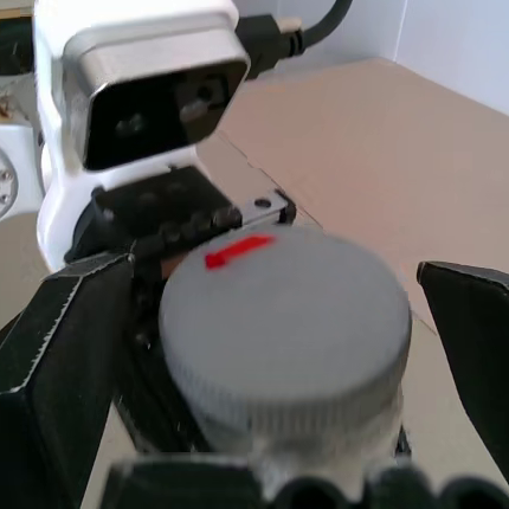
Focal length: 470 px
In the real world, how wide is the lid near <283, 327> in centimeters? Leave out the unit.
4.7
